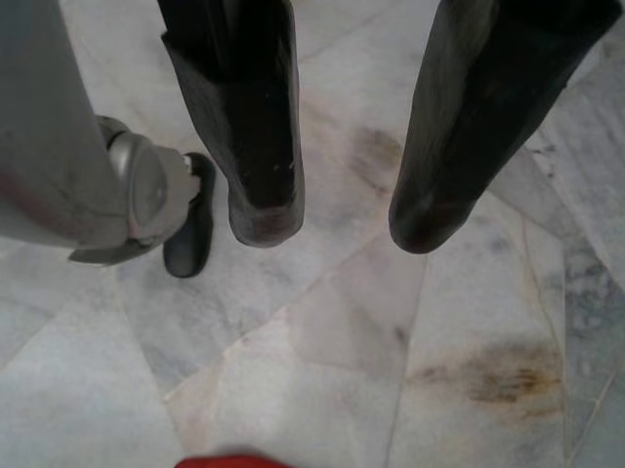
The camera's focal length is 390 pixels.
> Tell me the distance from the viewpoint to point x=42, y=276. Report lengths in mm.
Depth: 567 millimeters.
> the camera and point x=412, y=294 less than 390 millimeters apart? Write 1 for yes and 0 for no.
0
> Work out how far point x=340, y=253 is from the camera's viewpoint. Report lengths in mm.
Its depth is about 606 millimeters.
> Given 760 millimeters, is point x=456, y=417 nearer the camera than that? Write 1 for yes and 0 for no.
1
> Is the separation between point x=360, y=77 and the camera under 370 millimeters? Write 1 for yes and 0 for no.
0
> How do point x=145, y=411 and point x=347, y=49 compare, which is closer to the camera?
The closer one is point x=145, y=411.
